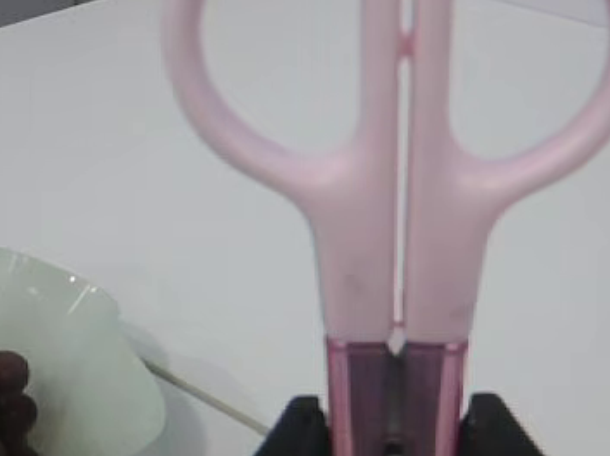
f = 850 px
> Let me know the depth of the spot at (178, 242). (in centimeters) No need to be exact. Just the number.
48
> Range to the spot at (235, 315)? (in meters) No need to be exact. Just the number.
0.42
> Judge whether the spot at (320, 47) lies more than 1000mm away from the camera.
nope
